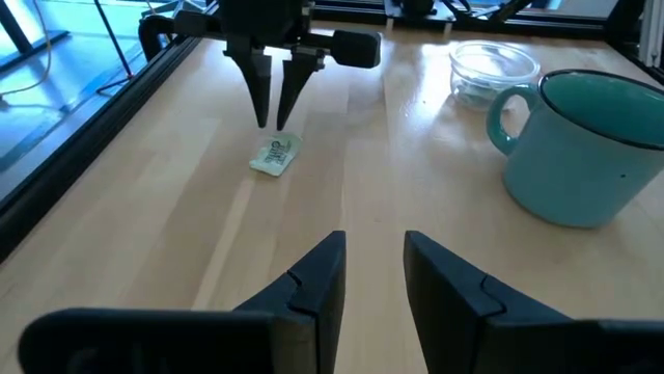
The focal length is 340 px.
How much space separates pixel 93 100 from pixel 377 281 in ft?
7.389

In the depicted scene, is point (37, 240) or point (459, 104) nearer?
point (37, 240)

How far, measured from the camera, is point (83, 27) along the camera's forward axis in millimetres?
2518

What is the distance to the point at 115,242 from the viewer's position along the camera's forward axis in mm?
256

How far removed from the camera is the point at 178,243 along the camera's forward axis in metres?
0.260

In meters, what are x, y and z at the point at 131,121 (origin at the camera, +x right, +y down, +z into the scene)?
(-0.229, -0.079, 0.375)

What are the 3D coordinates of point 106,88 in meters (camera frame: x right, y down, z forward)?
(-1.364, -0.609, 1.983)

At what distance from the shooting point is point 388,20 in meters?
0.615

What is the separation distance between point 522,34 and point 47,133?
2.091 m

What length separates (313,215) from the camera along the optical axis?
28.9 cm

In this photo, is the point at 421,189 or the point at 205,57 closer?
the point at 421,189

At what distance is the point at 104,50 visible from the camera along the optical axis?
235.9 cm

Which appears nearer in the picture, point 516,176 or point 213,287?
point 213,287

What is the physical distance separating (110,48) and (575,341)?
304.5cm

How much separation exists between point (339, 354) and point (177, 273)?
0.128 m

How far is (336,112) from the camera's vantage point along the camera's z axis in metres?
0.410

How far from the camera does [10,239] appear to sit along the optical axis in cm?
24.7

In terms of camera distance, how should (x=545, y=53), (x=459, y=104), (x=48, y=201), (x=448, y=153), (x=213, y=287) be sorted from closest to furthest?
(x=213, y=287) → (x=48, y=201) → (x=448, y=153) → (x=459, y=104) → (x=545, y=53)

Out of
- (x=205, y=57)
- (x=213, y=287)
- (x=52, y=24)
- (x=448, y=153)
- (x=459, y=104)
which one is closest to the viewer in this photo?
(x=213, y=287)

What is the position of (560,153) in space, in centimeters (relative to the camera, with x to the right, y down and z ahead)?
(17.3, -2.9, 25.5)

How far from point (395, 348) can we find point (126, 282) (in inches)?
7.47

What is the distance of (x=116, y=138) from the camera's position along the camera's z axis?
13.78 inches

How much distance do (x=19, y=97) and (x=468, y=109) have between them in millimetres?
2501
